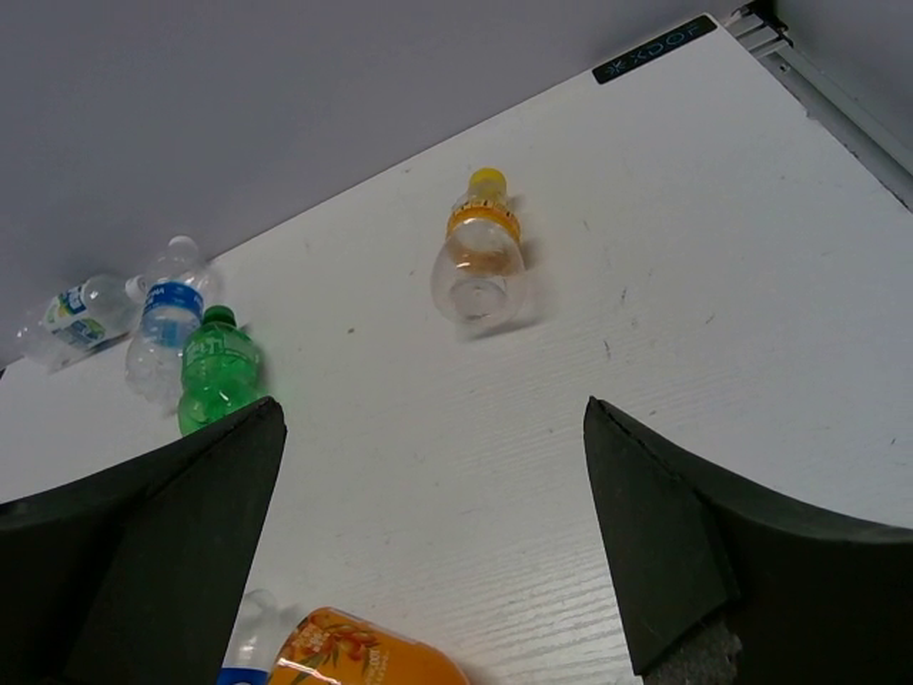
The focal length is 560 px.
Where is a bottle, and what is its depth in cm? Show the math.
Location: (480, 274)
Edge pixels: (442, 248), (519, 248)
Size in pixels = 519 - 442 = 77 px
True size: about 5.5 cm
Distance from the camera = focal length * true size / size in pixels = 560 * 5.5 / 77 = 40.0 cm
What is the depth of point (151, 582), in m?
0.09
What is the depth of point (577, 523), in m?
0.31
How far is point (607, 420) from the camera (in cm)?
13.1
